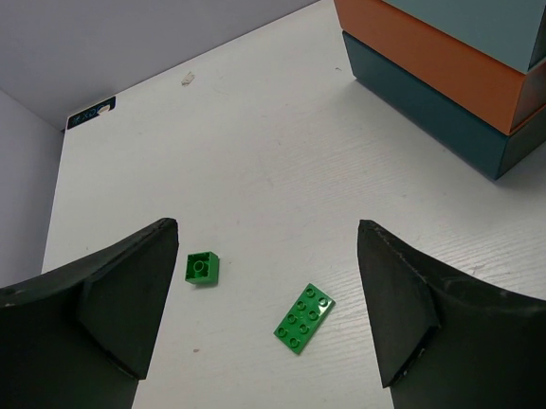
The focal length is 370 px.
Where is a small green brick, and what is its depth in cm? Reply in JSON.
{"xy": [312, 307], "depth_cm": 37.6}
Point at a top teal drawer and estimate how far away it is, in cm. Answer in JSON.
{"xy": [512, 6], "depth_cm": 22.1}
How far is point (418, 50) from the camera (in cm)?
33.4
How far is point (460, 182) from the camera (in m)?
0.392
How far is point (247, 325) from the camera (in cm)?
40.0
